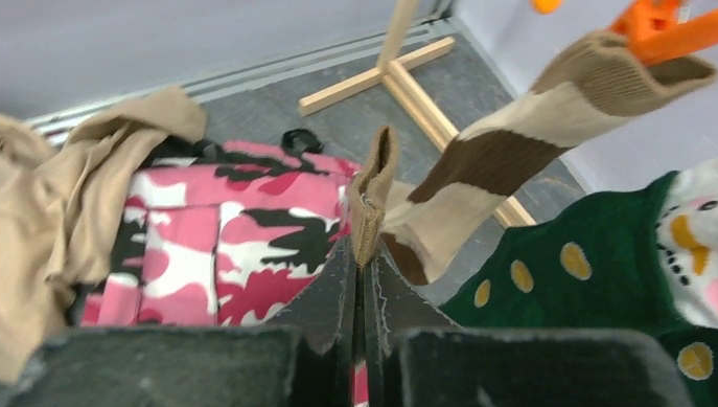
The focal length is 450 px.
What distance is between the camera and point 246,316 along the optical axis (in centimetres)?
43.0

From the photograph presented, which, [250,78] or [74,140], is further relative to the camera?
[250,78]

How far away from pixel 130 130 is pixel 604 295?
18.12 inches

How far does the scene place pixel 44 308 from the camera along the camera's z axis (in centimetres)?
39.3

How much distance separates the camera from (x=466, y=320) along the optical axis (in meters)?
0.309

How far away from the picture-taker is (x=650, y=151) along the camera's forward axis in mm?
564

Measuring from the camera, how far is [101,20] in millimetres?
497

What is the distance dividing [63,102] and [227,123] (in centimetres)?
20.3

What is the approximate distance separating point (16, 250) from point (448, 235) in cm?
36.9

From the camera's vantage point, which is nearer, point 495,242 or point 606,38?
point 606,38

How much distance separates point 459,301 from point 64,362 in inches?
12.37

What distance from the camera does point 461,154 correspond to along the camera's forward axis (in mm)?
212

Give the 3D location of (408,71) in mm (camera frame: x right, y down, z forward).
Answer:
(73, -195, 664)

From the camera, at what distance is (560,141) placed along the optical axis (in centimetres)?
17.6

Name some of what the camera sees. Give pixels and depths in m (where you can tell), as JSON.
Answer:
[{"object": "green sock", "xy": [595, 298], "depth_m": 0.206}, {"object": "white sock", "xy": [710, 245], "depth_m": 0.153}, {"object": "held sock", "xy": [373, 187]}]

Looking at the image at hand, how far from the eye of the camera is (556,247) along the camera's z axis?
0.747ft

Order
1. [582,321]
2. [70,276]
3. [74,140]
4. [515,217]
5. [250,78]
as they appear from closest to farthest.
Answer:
[582,321], [70,276], [74,140], [515,217], [250,78]

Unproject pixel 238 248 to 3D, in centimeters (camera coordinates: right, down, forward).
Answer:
(-11.8, 4.4, 45.0)
